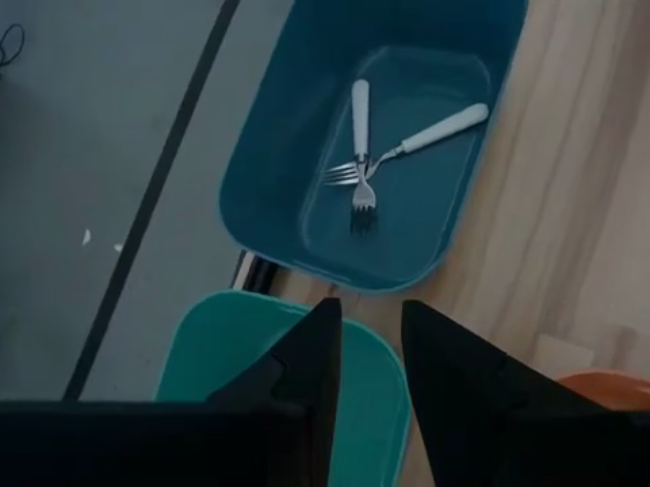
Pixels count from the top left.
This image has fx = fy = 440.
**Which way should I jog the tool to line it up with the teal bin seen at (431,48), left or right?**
right

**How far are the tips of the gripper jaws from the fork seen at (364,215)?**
323 mm

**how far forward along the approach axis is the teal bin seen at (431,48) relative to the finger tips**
381 mm

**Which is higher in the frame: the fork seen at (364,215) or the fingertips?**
the fork seen at (364,215)

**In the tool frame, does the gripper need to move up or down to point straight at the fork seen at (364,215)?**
down

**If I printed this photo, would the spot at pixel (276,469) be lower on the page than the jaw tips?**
yes

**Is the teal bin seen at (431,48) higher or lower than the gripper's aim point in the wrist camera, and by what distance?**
95 mm up

